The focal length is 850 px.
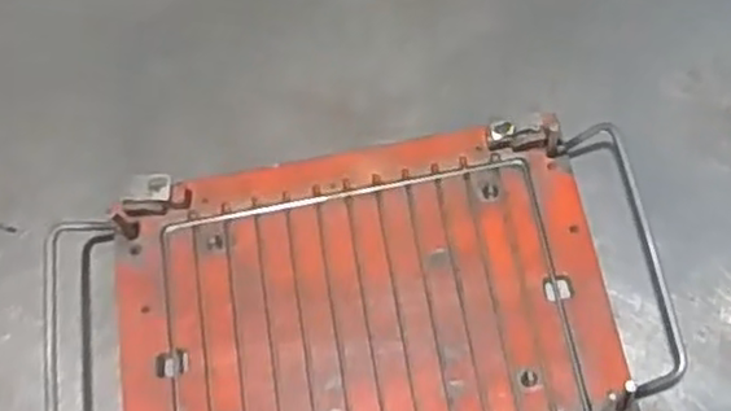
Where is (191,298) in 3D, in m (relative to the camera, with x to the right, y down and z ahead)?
(-0.107, 0.060, 0.574)

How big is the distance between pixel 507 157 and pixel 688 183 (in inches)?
5.08

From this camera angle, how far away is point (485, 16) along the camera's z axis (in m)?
0.655

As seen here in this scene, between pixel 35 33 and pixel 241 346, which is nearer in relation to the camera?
pixel 241 346

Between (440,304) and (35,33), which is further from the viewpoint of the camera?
(35,33)

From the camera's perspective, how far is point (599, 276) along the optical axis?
1.784 ft

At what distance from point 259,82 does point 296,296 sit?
0.584 feet

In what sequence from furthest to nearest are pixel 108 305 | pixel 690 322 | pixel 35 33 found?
pixel 35 33 → pixel 108 305 → pixel 690 322

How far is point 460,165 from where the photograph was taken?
58.3cm

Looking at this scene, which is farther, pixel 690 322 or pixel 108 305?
pixel 108 305

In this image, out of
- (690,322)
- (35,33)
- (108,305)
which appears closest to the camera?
(690,322)

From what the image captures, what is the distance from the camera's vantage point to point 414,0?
66.5cm

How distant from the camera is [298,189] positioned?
1.951 feet

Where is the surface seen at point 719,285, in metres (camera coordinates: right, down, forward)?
(0.234, 0.053, 0.533)

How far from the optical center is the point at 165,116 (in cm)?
64.7

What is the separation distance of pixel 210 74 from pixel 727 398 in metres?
0.427

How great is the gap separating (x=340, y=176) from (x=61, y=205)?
19.0cm

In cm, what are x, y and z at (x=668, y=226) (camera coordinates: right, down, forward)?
(20.7, 1.4, 55.9)

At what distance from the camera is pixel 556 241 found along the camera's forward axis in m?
0.551

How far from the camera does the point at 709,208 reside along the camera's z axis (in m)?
0.559

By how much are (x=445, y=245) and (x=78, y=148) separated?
26.6 cm

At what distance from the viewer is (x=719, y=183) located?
0.565 meters

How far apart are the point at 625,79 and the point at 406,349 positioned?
0.259 meters
